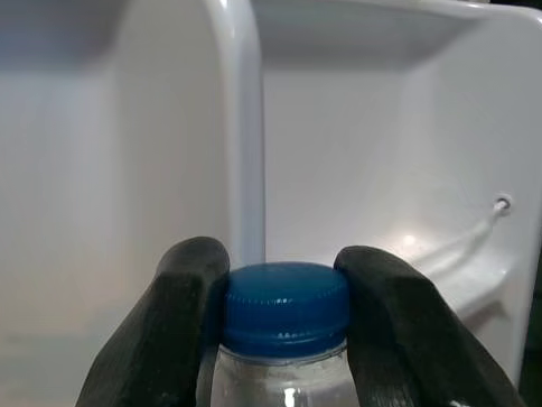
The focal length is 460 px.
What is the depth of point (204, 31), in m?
0.117
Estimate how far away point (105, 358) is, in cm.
6.6
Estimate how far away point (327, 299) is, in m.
0.086
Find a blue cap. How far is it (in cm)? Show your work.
Position in the image: (283, 305)
Edge pixels: (225, 310), (348, 310)
Size in the image = 348 - 225 = 123 px
Real size ≈ 2.4 cm
Depth = focal length · real size / size in the image = 460 · 2.4 / 123 = 9.0 cm
